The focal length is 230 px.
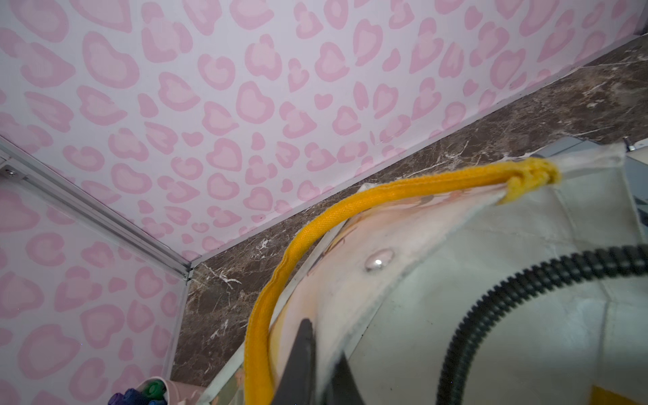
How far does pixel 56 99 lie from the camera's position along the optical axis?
36.8 cm

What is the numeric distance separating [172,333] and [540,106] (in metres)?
0.93

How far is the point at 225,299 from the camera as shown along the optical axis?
48.9cm

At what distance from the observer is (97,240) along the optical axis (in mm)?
481

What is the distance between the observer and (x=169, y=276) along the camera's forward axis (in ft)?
2.00

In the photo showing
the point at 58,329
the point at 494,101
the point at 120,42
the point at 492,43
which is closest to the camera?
the point at 120,42

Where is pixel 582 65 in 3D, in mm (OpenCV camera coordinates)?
(550, -263, 467)

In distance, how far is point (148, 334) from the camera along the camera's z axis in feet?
1.65

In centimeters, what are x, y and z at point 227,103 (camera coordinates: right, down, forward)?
(-16.6, -17.2, 42.2)

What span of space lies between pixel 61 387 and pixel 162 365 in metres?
0.17

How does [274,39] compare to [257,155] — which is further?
[257,155]

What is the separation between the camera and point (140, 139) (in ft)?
1.41

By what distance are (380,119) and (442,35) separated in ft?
0.56

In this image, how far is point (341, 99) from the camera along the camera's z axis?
0.46 meters

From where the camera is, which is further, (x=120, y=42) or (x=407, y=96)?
(x=407, y=96)

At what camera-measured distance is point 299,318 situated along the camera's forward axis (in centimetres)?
9.6

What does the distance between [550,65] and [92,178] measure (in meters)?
1.00

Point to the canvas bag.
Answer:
(455, 238)
